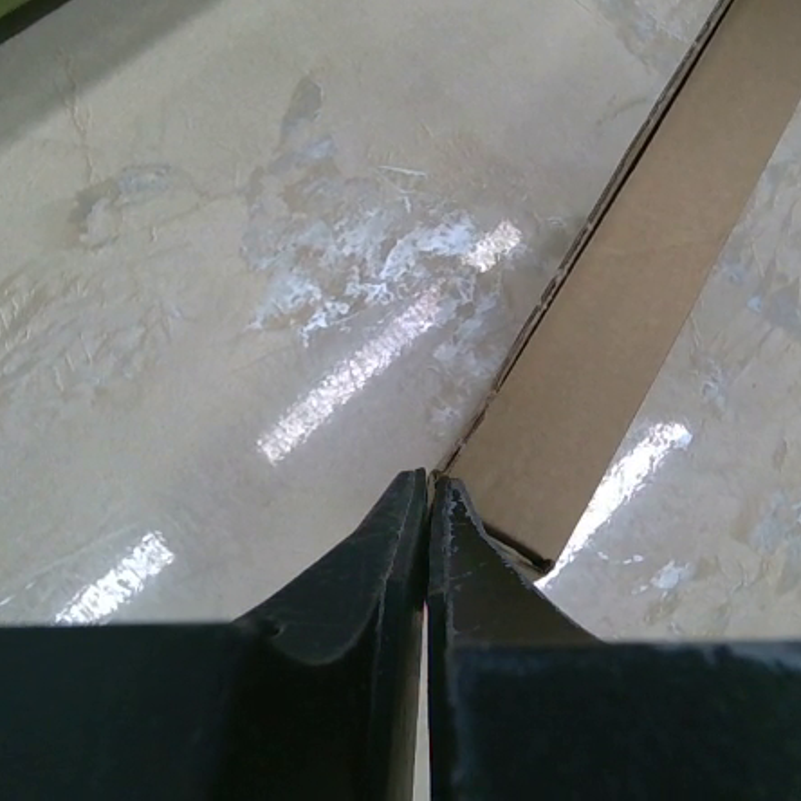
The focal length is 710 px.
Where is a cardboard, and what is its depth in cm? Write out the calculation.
Pixel: (589, 354)
Edge pixels: (595, 211), (707, 273)
Apparent size = sqrt((707 - 595)**2 + (273 - 211)**2) = 128 px
Real size ~ 3.1 cm
Depth = focal length * real size / apparent size = 710 * 3.1 / 128 = 17.2 cm
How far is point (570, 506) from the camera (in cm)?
15.1
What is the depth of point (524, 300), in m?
0.31
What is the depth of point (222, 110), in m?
0.30
